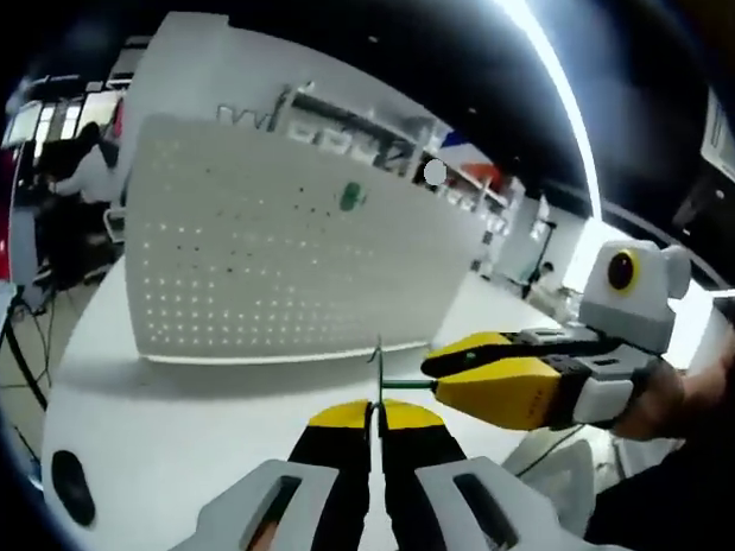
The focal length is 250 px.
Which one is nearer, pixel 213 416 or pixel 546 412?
pixel 546 412

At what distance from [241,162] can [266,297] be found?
0.20 metres

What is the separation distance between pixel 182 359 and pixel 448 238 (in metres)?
0.58

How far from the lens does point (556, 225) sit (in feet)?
5.75

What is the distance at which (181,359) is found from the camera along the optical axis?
326 millimetres

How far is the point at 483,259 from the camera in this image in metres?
4.20

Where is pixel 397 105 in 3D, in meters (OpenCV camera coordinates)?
(0.387, -2.281, 2.810)

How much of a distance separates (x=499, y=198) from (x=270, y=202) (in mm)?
4435

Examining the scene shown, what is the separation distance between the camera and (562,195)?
3.97 metres

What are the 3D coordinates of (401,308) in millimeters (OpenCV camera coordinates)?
(76, 72, 553)

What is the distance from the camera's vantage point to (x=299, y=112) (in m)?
2.19

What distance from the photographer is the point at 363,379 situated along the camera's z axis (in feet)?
1.55

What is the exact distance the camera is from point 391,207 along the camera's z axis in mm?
416

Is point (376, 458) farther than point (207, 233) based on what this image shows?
Yes

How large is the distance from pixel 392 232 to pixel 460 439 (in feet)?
1.33

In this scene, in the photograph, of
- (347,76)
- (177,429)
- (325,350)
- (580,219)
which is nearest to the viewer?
(177,429)

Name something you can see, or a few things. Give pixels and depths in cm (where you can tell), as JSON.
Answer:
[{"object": "thin metal hook wire", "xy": [380, 371]}, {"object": "white pegboard plate", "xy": [260, 258], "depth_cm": 33.9}, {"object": "thin green stem", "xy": [403, 384]}, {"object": "white table", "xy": [165, 406]}]

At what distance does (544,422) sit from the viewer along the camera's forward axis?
6.9 cm
